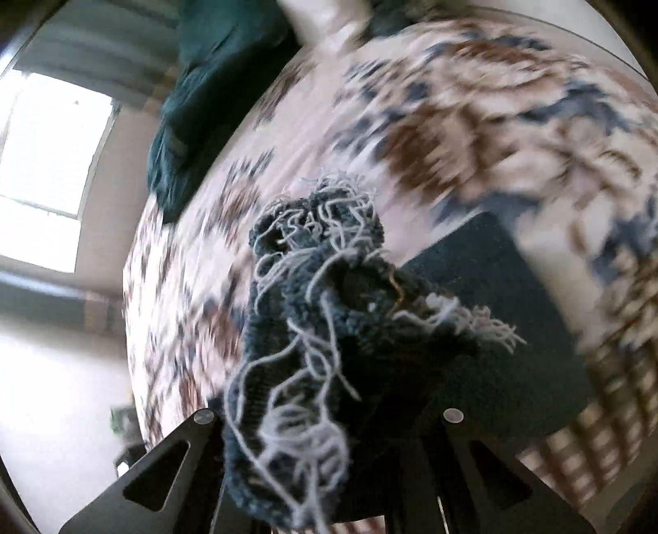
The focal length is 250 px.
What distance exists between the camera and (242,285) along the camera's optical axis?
29.4cm

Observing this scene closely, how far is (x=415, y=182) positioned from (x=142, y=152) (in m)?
1.726

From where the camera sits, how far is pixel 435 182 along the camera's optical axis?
0.553ft

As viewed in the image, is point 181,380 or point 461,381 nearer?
point 461,381

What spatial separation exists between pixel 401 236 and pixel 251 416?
15.7 centimetres

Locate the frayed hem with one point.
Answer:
(313, 296)

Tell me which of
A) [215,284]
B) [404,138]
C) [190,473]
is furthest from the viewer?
[215,284]

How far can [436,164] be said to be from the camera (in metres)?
0.170

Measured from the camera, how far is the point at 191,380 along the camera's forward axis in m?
0.351

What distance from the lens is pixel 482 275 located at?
0.139 m

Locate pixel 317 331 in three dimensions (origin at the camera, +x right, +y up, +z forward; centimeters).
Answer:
(-0.3, -1.5, 7.0)

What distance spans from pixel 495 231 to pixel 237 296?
0.275 m

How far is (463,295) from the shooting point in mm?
144

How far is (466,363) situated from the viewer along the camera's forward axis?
11.4cm

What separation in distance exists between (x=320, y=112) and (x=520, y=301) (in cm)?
30.0

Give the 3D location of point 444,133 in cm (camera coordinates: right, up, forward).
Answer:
(9.8, 12.0, 16.8)

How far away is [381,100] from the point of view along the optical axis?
21.7cm

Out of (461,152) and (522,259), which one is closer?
(522,259)
